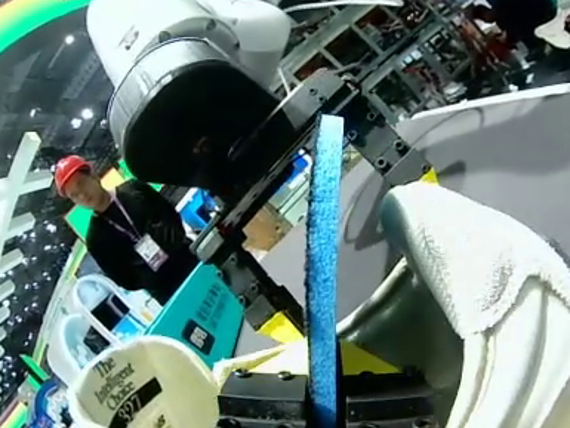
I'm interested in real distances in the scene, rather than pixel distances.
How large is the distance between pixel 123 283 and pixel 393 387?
149.0 centimetres

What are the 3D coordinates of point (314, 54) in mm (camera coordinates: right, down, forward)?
(173, -1159, 2060)

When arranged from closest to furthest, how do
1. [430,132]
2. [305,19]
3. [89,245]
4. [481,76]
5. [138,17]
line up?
[138,17]
[430,132]
[89,245]
[305,19]
[481,76]

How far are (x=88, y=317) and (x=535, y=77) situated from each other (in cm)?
696.9

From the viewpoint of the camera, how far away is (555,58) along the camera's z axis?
166.6 cm

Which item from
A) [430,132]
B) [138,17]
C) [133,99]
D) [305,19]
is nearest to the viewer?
[133,99]

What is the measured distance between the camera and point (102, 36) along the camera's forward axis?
0.193 m

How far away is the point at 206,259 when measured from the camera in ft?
0.603

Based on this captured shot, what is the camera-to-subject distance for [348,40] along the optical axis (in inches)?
81.05

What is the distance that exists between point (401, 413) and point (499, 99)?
51.5cm

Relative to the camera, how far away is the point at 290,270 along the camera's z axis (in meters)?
0.625

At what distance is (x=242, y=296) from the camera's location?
174 mm

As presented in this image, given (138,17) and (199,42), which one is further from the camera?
(138,17)

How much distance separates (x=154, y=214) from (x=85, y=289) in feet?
16.248

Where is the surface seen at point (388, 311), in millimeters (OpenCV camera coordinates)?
(41, 40, 118)

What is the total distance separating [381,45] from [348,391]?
2.437 meters

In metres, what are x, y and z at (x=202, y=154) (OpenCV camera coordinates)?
(-0.040, -0.028, 0.145)

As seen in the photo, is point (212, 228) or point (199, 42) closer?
point (199, 42)

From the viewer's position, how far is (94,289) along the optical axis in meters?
4.983

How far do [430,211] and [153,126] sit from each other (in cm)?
10.6

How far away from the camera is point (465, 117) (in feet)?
1.521

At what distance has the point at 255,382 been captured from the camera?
8.1 centimetres

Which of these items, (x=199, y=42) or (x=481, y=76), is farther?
(x=481, y=76)
